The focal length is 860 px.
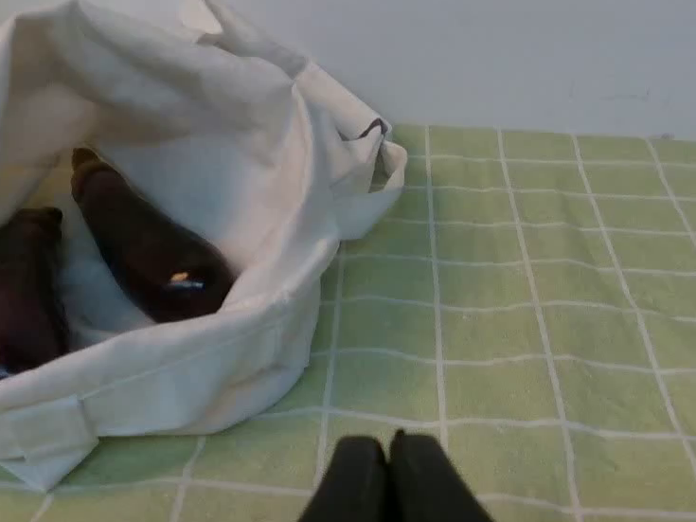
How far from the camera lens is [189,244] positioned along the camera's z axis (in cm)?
36.6

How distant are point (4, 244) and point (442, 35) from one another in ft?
0.970

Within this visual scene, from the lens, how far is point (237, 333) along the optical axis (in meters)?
0.318

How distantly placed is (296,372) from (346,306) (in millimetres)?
58

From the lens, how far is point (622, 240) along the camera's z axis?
1.561ft

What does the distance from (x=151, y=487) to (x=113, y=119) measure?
184 millimetres

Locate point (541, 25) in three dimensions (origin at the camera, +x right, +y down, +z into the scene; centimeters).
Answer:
(11.7, -14.3, 52.6)

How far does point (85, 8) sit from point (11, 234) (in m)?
0.103

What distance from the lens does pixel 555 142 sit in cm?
56.3

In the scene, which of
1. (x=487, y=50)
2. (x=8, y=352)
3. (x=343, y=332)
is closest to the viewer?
(x=8, y=352)

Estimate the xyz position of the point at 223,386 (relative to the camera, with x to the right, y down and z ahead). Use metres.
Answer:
(-0.048, 0.048, 0.328)

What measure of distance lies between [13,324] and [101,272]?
0.091m

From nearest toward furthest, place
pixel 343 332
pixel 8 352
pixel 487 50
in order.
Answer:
pixel 8 352 < pixel 343 332 < pixel 487 50

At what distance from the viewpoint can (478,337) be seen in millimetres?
398

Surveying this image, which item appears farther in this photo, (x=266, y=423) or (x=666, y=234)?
(x=666, y=234)

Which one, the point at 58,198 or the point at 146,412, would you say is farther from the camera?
the point at 58,198

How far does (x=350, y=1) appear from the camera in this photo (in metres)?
0.518

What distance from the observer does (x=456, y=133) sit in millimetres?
563

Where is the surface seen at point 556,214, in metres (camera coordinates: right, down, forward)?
(0.119, -0.026, 0.491)

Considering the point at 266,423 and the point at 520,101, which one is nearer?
the point at 266,423

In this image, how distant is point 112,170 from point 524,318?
21.1cm

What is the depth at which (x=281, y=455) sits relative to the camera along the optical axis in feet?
1.091

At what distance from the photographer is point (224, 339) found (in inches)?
12.44
